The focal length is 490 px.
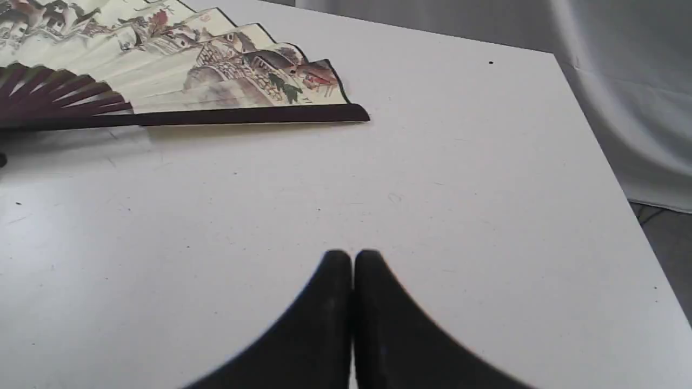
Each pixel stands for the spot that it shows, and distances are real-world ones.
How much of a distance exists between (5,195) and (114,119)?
3.47 inches

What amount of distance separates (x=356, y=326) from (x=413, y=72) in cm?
48.1

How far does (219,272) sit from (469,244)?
17.9cm

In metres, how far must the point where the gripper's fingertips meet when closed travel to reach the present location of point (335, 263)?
0.02

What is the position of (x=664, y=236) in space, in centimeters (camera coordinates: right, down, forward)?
(104.7, 22.4, 164.0)

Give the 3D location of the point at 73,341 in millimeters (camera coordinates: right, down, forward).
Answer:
(-148, 92, 262)

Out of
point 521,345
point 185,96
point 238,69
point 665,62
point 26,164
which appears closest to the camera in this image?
point 521,345

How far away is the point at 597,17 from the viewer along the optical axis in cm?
134.1

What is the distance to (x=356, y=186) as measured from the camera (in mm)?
391

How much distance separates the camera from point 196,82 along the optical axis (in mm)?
445

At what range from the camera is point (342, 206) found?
37.0cm

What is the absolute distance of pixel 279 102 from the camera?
450 millimetres

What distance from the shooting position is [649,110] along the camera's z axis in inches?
59.12

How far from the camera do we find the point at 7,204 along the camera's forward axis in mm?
324

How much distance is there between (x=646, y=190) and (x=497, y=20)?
0.84 m

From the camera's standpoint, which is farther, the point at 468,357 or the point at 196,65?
the point at 196,65

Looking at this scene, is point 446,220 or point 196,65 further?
point 196,65

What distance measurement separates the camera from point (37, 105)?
37.8cm

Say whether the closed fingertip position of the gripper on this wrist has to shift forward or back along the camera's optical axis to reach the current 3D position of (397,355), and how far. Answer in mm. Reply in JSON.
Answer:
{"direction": "back", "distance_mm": 52}

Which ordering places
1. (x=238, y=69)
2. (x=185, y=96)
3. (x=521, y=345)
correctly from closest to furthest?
1. (x=521, y=345)
2. (x=185, y=96)
3. (x=238, y=69)

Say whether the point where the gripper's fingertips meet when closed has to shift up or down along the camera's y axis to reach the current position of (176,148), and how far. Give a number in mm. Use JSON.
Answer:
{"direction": "up", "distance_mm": 46}

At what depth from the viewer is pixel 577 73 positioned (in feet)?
4.70

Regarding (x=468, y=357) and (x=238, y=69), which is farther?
(x=238, y=69)

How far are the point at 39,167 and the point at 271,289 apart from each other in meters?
0.20

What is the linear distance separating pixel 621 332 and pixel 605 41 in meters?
1.28

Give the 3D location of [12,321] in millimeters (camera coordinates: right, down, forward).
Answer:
(-183, 82, 265)

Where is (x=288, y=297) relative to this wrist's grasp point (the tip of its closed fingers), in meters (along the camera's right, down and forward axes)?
(-0.038, 0.050, 0.182)
